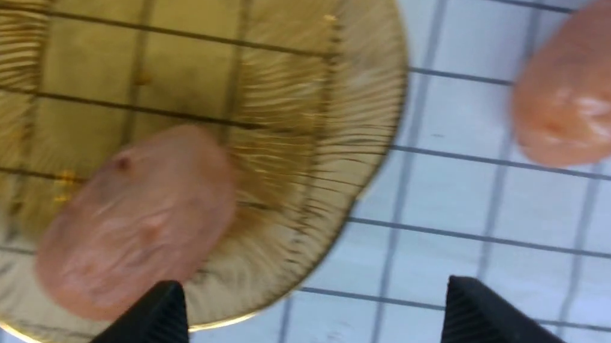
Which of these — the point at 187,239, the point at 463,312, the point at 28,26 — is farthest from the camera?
the point at 28,26

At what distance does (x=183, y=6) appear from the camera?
0.878ft

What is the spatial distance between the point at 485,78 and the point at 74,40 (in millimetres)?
205

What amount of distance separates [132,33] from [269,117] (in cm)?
7.9

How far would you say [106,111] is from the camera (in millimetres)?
271

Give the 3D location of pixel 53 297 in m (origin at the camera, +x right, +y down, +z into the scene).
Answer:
(-0.106, 0.053, 0.226)

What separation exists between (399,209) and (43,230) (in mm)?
181

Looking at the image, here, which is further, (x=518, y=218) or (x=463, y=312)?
(x=518, y=218)

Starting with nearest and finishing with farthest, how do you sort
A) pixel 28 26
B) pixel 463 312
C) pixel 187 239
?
pixel 463 312 < pixel 187 239 < pixel 28 26

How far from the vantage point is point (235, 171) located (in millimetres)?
276

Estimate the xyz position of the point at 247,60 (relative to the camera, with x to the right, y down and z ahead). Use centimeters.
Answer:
(-2.9, -5.6, 27.1)

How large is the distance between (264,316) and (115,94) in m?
0.136

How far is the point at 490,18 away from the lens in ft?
0.904

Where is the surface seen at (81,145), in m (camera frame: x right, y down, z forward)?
(-0.112, -0.013, 0.271)

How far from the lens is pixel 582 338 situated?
0.963 feet

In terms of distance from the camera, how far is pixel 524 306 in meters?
0.290

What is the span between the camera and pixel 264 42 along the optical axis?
271 mm

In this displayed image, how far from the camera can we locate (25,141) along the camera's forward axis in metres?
0.269

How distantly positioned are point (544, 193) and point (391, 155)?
0.082m

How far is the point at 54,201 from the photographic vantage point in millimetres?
272

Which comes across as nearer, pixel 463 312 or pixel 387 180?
pixel 463 312

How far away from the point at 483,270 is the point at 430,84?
0.333ft

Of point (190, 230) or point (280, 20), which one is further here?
point (280, 20)
